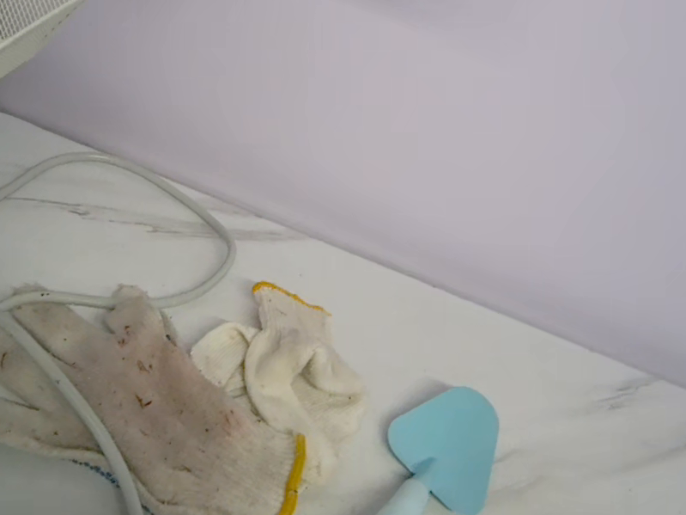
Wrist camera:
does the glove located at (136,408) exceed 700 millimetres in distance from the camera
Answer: Nope
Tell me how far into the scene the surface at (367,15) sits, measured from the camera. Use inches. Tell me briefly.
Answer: The distance between the lens and the surface at (367,15) is 18.8 inches.
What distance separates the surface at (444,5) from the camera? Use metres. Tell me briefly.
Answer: The camera is separated from the surface at (444,5) by 0.474 metres.
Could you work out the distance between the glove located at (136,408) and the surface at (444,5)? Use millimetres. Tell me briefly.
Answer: The distance separating the glove located at (136,408) and the surface at (444,5) is roughly 369 millimetres.
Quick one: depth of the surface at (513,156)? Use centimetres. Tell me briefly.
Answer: The surface at (513,156) has a depth from the camera of 54.5 centimetres.
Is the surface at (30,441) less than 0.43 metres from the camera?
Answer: Yep
